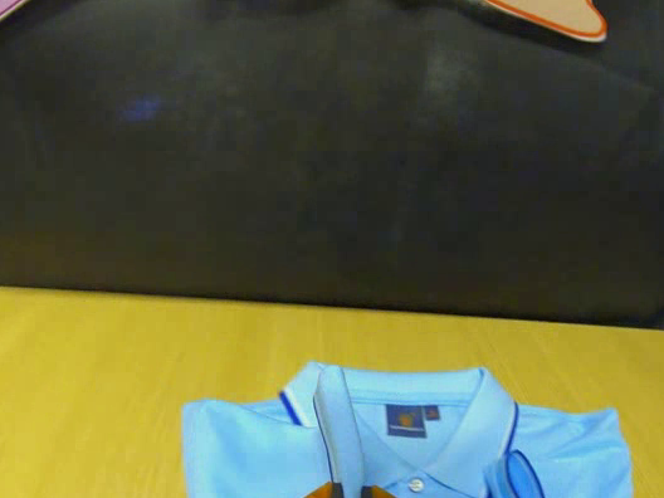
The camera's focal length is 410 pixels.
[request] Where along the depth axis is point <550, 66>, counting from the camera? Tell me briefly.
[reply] It's about 25.4 centimeters away.
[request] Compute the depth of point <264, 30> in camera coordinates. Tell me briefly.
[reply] I'd say 24.6 centimeters.
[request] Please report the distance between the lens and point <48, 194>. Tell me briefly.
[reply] It's 29.1 centimeters away.
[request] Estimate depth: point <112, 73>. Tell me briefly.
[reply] 24.9 centimeters.
